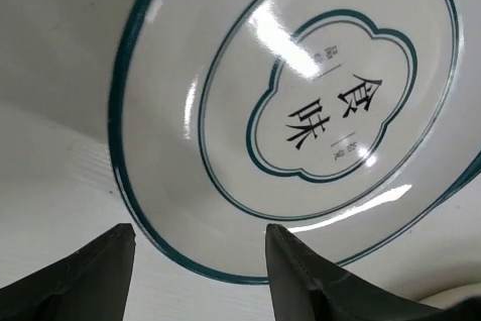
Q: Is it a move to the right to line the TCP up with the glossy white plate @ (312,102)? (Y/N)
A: Y
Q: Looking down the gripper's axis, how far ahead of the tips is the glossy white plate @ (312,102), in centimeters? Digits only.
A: 4.8
